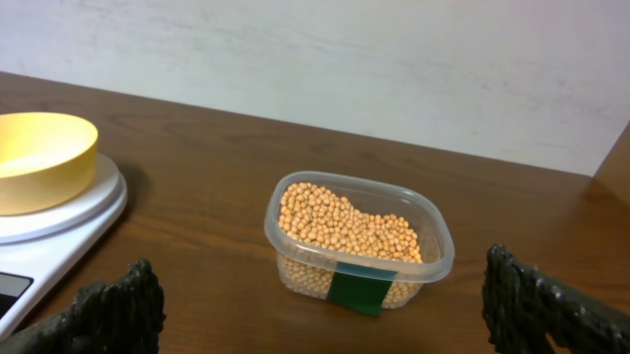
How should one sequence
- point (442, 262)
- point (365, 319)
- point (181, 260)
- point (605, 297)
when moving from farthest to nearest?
point (605, 297) → point (181, 260) → point (365, 319) → point (442, 262)

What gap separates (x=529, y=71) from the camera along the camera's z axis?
0.558 metres

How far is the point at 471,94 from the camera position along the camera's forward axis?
0.580 metres

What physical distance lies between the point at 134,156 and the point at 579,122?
754 mm

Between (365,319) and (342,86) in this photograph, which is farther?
(342,86)

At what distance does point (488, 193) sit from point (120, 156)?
535 millimetres

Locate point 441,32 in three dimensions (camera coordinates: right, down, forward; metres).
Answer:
(0.209, -0.238, 0.532)

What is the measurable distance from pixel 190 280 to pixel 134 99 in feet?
1.459

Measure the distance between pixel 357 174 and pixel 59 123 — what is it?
1.194ft

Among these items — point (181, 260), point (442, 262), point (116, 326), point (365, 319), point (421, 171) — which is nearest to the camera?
point (116, 326)

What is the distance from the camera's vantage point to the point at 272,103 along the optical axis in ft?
1.972

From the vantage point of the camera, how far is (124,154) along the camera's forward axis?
0.435 m

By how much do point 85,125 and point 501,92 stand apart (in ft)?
2.044

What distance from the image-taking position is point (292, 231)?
0.260 meters

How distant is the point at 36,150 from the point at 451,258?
399mm

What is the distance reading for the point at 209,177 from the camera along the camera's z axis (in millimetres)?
423

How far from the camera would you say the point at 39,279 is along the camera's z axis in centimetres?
24.0

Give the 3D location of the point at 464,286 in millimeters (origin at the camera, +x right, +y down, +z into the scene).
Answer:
(152, 111, 330)

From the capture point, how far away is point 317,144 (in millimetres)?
552

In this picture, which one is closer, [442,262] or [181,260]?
[442,262]

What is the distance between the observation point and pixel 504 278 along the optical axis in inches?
3.19

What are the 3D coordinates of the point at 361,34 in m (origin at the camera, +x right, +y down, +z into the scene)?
(0.078, -0.237, 0.537)

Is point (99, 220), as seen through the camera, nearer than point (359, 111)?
Yes
